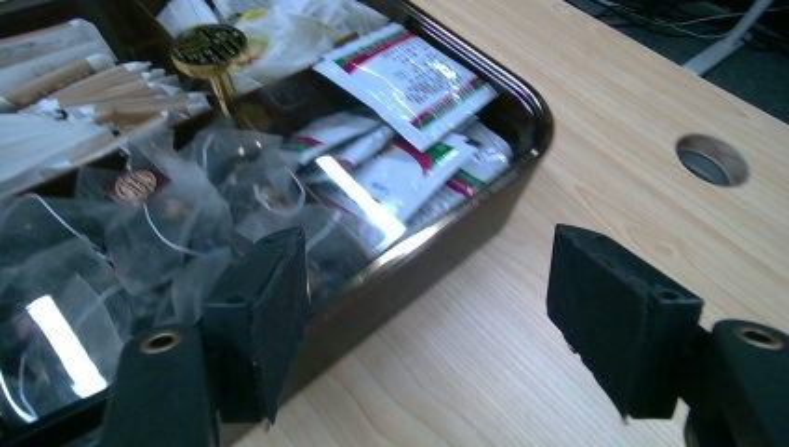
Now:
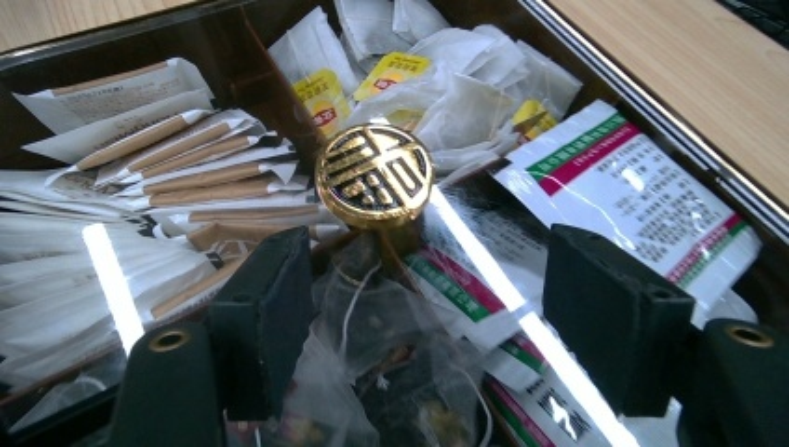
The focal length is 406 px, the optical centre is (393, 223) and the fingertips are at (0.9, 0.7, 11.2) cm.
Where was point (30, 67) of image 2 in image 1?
out of view
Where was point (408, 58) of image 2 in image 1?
[259, 11]
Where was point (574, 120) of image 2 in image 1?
[373, 34]
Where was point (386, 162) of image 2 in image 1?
[217, 42]
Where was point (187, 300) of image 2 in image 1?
[94, 153]
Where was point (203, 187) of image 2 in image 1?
[106, 100]
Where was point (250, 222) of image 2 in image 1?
[140, 108]
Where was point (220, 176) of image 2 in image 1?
[118, 91]
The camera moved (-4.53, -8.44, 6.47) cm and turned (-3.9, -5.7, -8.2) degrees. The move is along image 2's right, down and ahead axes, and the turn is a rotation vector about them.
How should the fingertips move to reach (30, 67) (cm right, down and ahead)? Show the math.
Same point in image 1: out of view, so can't triangulate
Depth ≈ 15.4 cm
Right of the camera = (x - centre x) * depth / focal length = (30 - 393) * 15.4 / 406 = -13.8 cm
Down from the camera = (y - centre y) * depth / focal length = (67 - 223) * 15.4 / 406 = -5.9 cm
From the fingertips = (right, down, depth) - fingertips = (-13.8, -5.9, 15.4) - (0.9, 0.7, 11.2) = (-14.7, -6.6, 4.2) cm
Between the fingers? no
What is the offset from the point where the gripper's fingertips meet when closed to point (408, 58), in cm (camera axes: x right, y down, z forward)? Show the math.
Same point in image 1: (259, 11)
Lens distortion: small
Without the rotation = (259, 11) rotated by (3.9, 5.7, 8.2) degrees = (332, -34)
Parallax in y = -34 - 58 = -92 px
Pixels from centre = -34 - 223 = -257 px
Depth = (focal length * move down - pixels from centre * move ahead) / parallax = (406 * (-8.44) - (-257) * 6.47) / (-92) = (-3426.64 - (-1662.79)) / (-92) = -1763.85 / (-92) = 19.2 cm
Right of the camera = (x - centre x) * depth / focal length = (408 - 393) * 19.2 / 406 = 0.7 cm
Down from the camera = (y - centre y) * depth / focal length = (58 - 223) * 19.2 / 406 = -7.8 cm
From the fingertips = (right, down, depth) - fingertips = (0.7, -7.8, 19.2) - (0.9, 0.7, 11.2) = (-0.2, -8.5, 8.0) cm
Between the fingers? no
